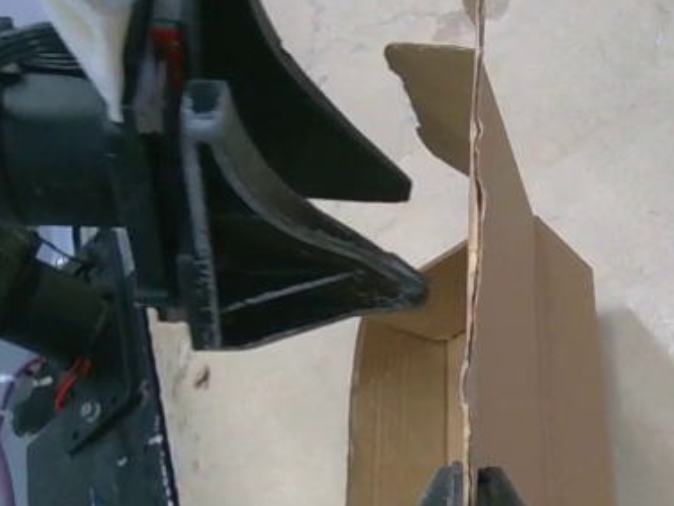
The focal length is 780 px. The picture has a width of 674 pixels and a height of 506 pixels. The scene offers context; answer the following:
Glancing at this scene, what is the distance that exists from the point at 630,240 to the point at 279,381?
221 mm

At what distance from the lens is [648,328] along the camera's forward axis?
1.030 ft

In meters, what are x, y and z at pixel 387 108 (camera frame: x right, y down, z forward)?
(0.035, -0.095, 0.523)

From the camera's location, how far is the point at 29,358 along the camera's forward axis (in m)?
0.672

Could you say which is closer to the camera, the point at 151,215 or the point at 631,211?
the point at 151,215

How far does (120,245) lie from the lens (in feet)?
2.178

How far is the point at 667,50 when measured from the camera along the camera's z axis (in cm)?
38.0

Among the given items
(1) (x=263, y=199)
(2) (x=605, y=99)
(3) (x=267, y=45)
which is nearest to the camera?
(1) (x=263, y=199)

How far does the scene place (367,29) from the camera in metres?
0.586

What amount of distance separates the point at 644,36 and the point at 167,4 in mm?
262

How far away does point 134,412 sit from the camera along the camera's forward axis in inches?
21.40

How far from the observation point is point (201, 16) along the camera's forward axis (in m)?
0.275

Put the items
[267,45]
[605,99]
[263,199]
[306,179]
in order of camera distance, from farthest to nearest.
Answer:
[605,99] > [306,179] > [267,45] > [263,199]

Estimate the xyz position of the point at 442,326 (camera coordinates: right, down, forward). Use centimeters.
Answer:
(5.0, 3.5, 36.5)

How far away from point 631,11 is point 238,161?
28.5 cm

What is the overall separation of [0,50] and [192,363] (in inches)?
12.33

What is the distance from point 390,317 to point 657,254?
0.125m

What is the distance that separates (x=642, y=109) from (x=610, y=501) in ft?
0.650

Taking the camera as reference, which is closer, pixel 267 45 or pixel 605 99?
pixel 267 45

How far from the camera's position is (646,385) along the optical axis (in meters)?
0.303

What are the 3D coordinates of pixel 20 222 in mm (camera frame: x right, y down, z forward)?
(-97, -9, 266)

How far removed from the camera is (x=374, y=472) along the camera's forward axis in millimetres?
339
